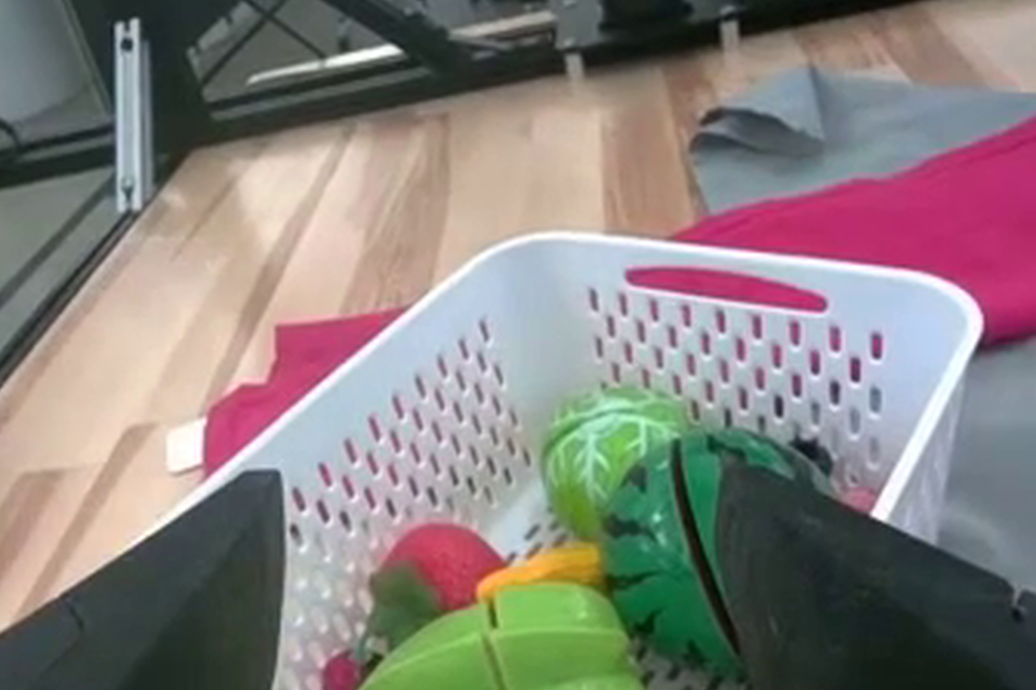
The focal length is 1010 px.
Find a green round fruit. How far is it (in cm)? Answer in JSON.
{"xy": [621, 423], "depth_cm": 28.4}
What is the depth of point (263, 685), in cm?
9.3
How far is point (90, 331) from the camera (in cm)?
55.8
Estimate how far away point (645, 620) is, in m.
0.256
